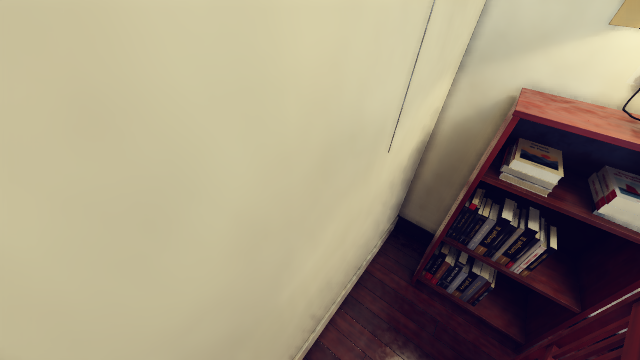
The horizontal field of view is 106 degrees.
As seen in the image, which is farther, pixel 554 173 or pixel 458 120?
pixel 458 120

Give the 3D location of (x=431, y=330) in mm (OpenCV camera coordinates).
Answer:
(575, 776, 1256)

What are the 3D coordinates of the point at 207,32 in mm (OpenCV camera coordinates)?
(-88, -116, 191)

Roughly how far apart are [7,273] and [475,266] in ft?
4.846

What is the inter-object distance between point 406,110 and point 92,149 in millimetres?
730

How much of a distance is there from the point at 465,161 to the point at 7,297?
58.02 inches

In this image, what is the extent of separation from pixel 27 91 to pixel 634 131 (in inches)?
48.11

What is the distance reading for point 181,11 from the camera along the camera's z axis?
172 millimetres

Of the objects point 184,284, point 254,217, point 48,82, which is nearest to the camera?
point 48,82

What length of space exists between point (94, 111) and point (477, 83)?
4.287ft

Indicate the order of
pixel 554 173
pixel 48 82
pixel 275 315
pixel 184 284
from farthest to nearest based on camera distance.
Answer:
pixel 554 173
pixel 275 315
pixel 184 284
pixel 48 82

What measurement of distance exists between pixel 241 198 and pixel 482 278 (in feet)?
4.299

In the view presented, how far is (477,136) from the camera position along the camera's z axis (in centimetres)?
117.6

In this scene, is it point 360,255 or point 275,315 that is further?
point 360,255

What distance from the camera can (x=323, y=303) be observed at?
3.322ft

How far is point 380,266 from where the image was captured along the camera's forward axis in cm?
152.1

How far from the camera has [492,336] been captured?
125.8 cm

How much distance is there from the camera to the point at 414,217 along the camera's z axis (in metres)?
1.629

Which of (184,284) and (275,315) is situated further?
(275,315)

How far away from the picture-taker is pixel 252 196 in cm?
32.7

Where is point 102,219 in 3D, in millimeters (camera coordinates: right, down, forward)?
(-170, 31, 190)

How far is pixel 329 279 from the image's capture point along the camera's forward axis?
907mm

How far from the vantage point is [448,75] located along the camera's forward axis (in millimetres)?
1002
